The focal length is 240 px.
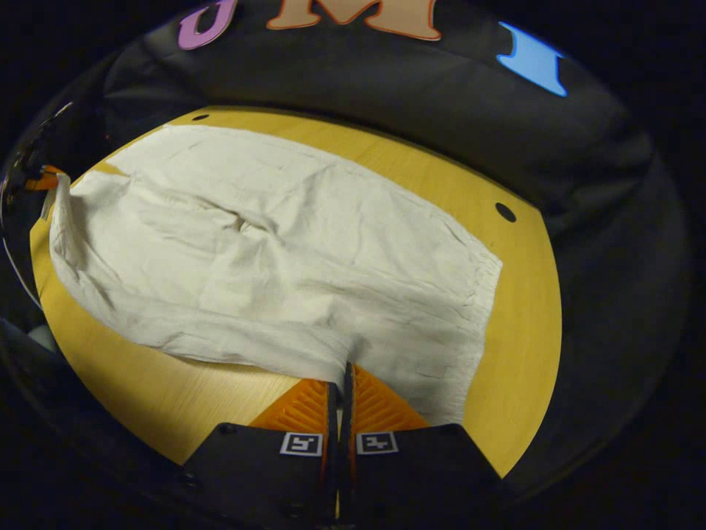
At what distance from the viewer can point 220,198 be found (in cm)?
25.4

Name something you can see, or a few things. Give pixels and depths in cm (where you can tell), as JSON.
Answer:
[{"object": "trousers", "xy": [279, 250], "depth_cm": 21.8}, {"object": "gathered waistband", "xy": [484, 294]}]

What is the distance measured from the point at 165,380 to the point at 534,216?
716mm

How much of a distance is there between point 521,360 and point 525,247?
23.8 cm

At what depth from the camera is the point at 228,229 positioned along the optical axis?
0.224 metres

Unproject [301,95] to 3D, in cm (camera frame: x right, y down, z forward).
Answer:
(-11.6, -47.6, 43.2)

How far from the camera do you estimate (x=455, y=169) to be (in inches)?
17.70

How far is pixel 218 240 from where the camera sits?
21.2 centimetres

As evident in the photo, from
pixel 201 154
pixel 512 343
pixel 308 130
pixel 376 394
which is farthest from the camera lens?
pixel 308 130

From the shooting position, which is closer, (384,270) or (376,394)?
(376,394)

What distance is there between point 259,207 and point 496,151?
1.692 ft

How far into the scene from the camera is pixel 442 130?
0.427 meters

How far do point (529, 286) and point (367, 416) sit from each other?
33.7cm

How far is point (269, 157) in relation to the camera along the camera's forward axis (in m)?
0.329

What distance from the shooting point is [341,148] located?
1.295ft

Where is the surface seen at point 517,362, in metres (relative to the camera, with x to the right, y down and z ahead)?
(0.199, 0.129, 0.210)

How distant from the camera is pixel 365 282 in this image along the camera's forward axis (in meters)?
0.213

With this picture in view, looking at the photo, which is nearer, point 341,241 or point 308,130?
point 341,241
